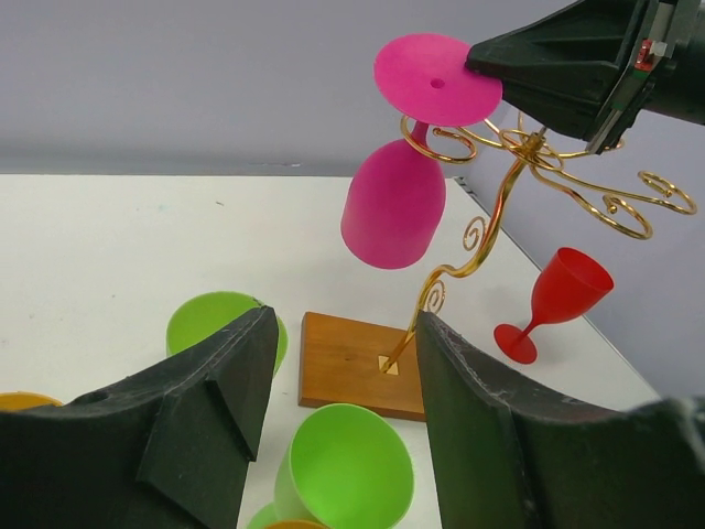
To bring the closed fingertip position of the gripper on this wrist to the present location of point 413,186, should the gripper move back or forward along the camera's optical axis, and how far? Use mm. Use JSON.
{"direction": "forward", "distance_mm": 147}

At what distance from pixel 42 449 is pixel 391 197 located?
0.272 meters

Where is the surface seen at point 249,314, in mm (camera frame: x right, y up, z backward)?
(-33, -14, -134)

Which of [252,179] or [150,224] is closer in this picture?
[150,224]

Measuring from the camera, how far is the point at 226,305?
1.102ft

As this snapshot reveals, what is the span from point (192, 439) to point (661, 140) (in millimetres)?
897

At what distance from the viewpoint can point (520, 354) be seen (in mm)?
657

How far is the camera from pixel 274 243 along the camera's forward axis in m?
0.641

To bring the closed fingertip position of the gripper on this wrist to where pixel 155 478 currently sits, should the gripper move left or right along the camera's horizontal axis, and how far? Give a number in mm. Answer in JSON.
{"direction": "left", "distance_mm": 26}

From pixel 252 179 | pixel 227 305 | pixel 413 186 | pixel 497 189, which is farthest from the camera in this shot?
pixel 497 189

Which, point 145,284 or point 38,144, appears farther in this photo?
point 38,144

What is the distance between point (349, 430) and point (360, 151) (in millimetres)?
664

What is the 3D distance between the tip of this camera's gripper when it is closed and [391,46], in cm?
18.1

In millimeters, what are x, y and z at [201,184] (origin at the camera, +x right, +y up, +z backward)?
(-246, 133, -678)

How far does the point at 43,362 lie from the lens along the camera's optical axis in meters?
0.410

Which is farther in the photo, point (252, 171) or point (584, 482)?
point (252, 171)

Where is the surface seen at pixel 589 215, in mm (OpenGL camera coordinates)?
(460, 105, -846)

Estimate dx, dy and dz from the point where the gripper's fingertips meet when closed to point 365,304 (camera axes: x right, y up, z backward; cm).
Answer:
(1.6, -3.5, -46.8)

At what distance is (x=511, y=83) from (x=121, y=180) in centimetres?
57.0

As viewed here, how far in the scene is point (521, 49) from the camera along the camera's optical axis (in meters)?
0.243

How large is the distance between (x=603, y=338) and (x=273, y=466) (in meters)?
0.641

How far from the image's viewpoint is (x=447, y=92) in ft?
0.792

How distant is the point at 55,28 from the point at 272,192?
0.347 meters

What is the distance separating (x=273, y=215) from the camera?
0.687 m

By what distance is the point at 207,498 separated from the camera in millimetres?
86

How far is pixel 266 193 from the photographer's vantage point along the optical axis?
72.1 cm

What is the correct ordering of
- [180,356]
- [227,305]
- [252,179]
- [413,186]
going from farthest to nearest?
[252,179] → [227,305] → [413,186] → [180,356]
